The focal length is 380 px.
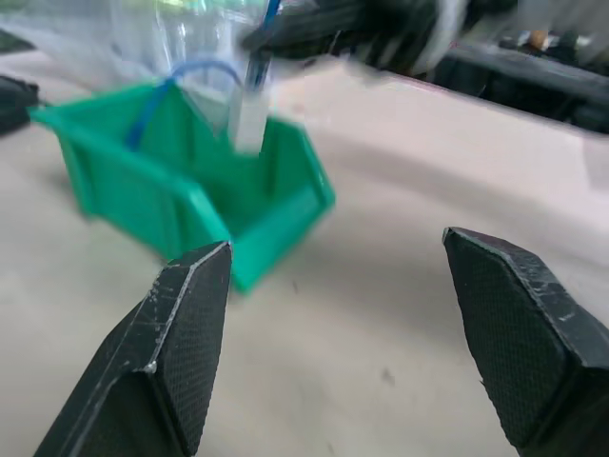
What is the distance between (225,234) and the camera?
0.672 ft

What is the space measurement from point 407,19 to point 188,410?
0.19 metres

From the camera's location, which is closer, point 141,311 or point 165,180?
point 141,311

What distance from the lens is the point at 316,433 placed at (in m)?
0.17

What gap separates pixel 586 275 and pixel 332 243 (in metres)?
0.22

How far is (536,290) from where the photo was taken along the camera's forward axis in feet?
0.21

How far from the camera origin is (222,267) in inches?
3.60

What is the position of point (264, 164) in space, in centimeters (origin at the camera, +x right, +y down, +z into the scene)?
(-3.1, -5.0, 28.6)

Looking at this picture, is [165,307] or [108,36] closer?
[165,307]

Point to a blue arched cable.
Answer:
(150,109)

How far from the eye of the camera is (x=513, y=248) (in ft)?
0.25

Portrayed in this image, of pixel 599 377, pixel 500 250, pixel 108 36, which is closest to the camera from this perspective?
pixel 599 377

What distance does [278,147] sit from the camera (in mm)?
274

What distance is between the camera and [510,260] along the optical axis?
0.07m

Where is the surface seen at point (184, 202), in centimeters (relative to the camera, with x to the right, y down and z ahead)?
(-6.5, -1.5, 20.4)

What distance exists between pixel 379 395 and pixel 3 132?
367mm

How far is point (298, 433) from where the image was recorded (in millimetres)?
172

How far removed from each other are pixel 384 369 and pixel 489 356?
139 millimetres
